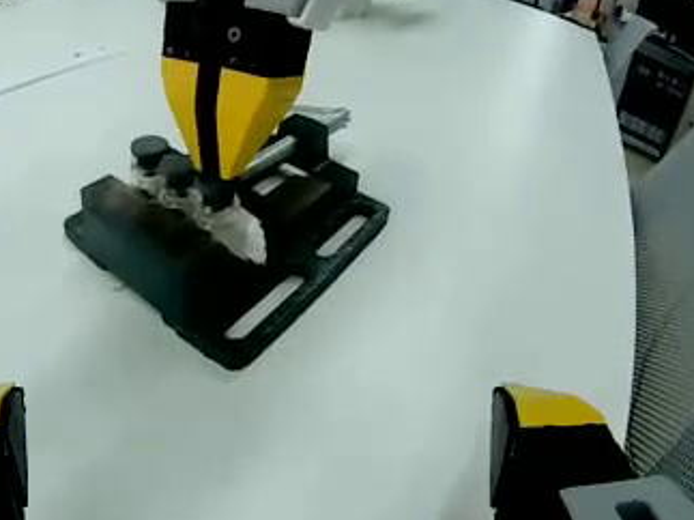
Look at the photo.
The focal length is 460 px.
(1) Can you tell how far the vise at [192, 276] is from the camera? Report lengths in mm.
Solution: roughly 172 mm
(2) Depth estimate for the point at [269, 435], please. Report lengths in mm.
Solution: roughly 169 mm
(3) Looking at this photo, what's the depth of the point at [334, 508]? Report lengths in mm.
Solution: roughly 152 mm
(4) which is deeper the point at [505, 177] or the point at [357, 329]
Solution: the point at [505, 177]
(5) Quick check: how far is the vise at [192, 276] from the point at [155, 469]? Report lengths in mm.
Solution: roughly 78 mm
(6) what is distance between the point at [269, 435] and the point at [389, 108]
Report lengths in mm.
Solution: roughly 345 mm
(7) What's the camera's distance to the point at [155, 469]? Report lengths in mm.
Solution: roughly 146 mm
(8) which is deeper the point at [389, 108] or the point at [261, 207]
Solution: the point at [389, 108]
